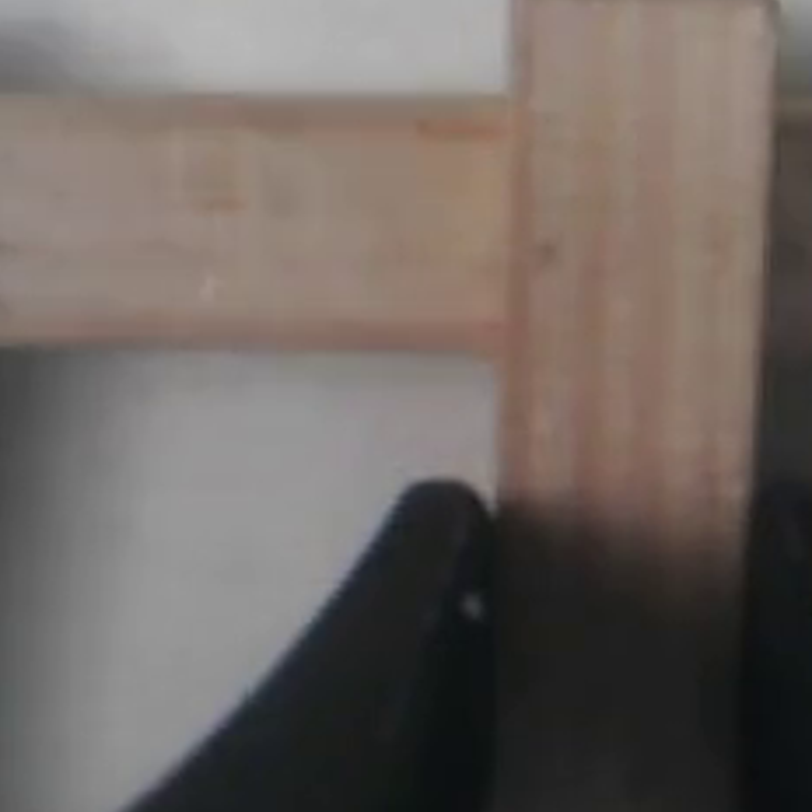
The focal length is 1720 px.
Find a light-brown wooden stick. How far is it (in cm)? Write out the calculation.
Pixel: (645, 89)
Edges: (503, 529), (741, 532)
Size in pixels = sqrt((741 - 503)^2 + (532 - 529)^2) = 238 px
Actual size: about 1.4 cm
Depth = focal length * actual size / size in pixels = 1720 * 1.4 / 238 = 10.1 cm
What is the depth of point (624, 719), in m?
0.102
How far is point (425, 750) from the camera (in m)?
0.084
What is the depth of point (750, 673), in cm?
9.0
